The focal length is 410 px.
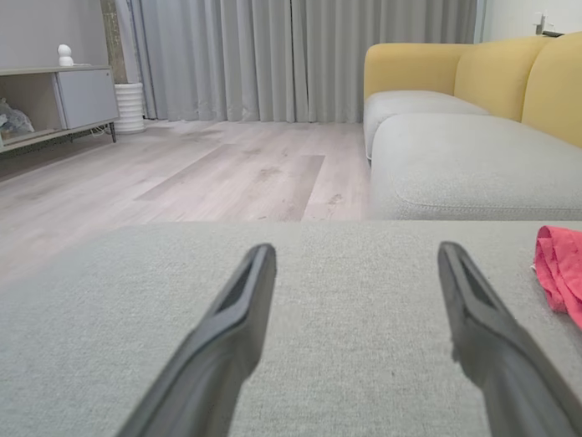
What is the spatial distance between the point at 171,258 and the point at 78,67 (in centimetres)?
256.1

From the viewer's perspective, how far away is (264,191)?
73.31 inches

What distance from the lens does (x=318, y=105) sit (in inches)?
146.69

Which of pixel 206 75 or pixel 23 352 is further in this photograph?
pixel 206 75

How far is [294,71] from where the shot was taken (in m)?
3.662

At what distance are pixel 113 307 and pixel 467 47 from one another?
2.835 metres

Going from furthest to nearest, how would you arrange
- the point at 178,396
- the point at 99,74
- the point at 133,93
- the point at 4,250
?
1. the point at 133,93
2. the point at 99,74
3. the point at 4,250
4. the point at 178,396

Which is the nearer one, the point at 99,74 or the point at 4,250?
the point at 4,250

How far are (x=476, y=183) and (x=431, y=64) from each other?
7.420ft

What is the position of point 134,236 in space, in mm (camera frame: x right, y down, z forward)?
(-179, 21, 505)

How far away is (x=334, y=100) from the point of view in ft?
12.098

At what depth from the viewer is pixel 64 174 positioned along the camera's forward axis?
87.94 inches

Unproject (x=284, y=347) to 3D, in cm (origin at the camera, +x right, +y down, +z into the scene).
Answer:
(-0.4, 8.6, 27.4)

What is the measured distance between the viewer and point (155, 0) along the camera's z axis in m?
3.643

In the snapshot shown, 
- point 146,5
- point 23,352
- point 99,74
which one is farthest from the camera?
point 146,5

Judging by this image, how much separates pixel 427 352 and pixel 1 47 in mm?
2928

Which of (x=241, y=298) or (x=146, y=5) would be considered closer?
(x=241, y=298)

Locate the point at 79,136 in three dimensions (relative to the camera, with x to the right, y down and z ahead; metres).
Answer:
(-1.507, -0.587, 3.179)

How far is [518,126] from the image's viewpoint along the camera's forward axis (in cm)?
125.2

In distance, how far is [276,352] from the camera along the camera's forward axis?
271 millimetres

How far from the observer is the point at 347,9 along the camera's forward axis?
134.47 inches

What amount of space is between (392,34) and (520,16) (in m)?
1.287

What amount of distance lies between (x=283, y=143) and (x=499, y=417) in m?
2.831
